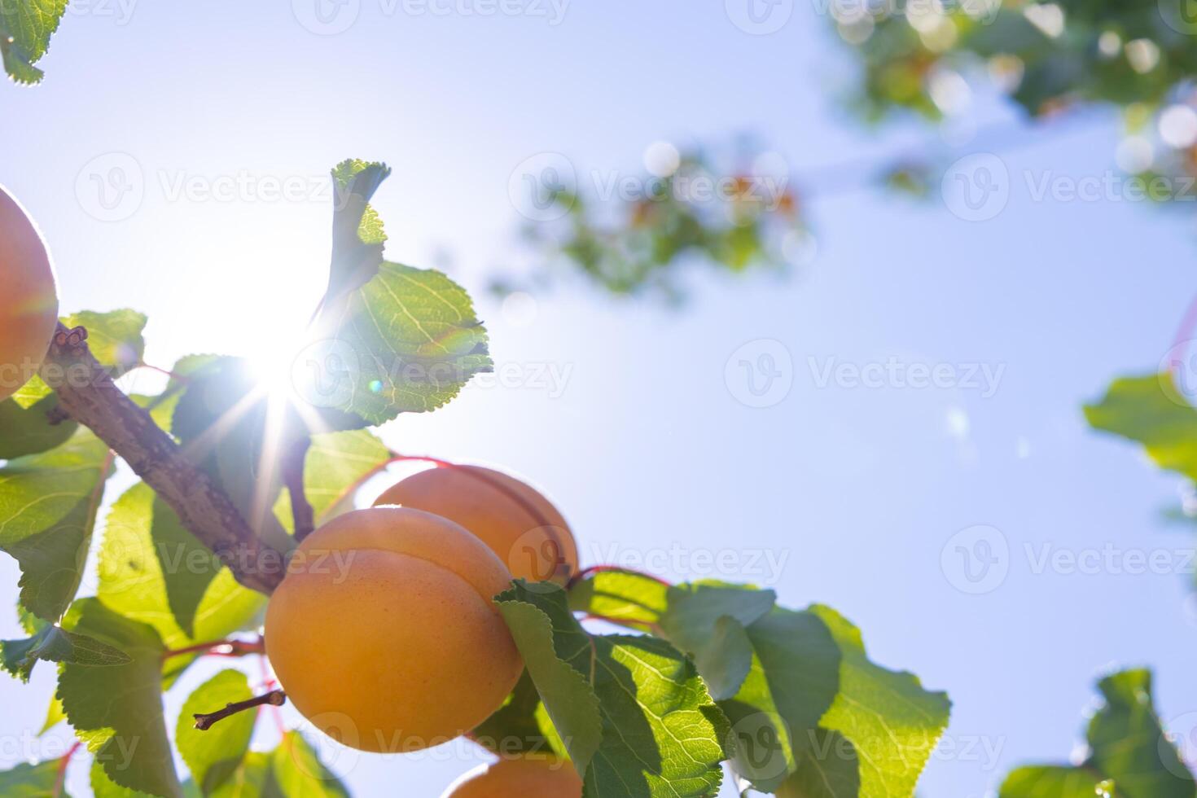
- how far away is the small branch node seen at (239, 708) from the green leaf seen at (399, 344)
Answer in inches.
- about 3.0 inches
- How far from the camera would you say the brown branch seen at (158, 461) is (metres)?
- about 0.265 metres
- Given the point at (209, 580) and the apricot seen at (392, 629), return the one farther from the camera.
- the point at (209, 580)
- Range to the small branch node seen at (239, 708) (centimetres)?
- about 25.4 centimetres
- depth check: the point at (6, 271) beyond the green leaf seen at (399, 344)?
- nope
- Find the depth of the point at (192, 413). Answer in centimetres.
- about 29.2 centimetres
